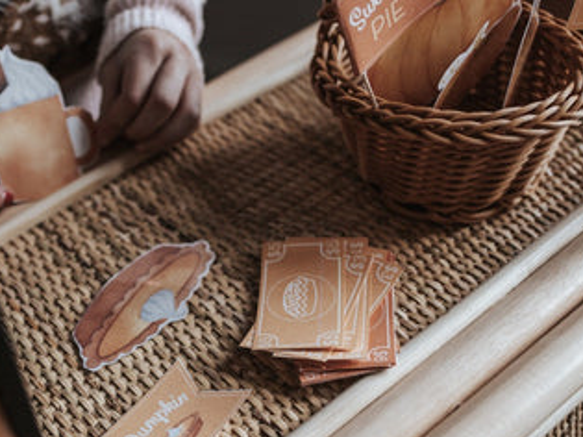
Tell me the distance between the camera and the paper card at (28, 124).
about 79.9 cm

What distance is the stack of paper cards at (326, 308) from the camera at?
about 69.0 cm

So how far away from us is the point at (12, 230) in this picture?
about 79.5 cm

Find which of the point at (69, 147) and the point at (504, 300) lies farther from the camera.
the point at (69, 147)

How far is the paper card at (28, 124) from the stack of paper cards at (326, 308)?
about 28.7 cm

